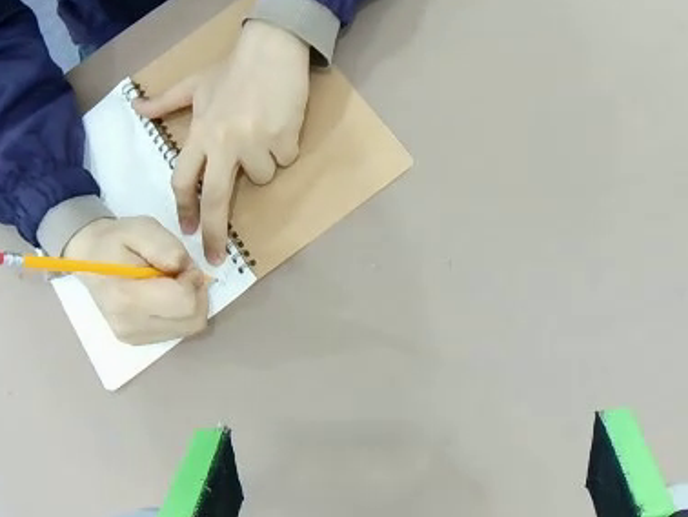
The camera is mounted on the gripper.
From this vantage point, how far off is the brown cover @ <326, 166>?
47.0 cm
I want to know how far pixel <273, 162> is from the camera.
45.7 cm
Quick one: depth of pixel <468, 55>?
46.8 cm
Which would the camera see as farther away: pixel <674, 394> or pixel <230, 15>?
pixel <230, 15>
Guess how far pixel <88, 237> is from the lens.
42.5 cm
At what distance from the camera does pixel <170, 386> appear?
46.1 cm
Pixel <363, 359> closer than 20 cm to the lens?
no
